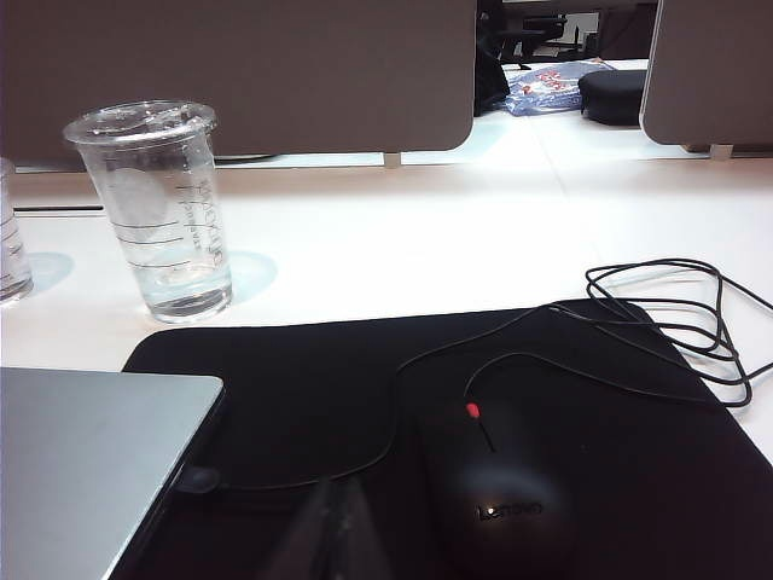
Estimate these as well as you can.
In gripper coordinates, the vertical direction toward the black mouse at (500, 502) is down.
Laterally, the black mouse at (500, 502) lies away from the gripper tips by 5 cm right.
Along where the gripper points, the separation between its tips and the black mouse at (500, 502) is 9 cm.
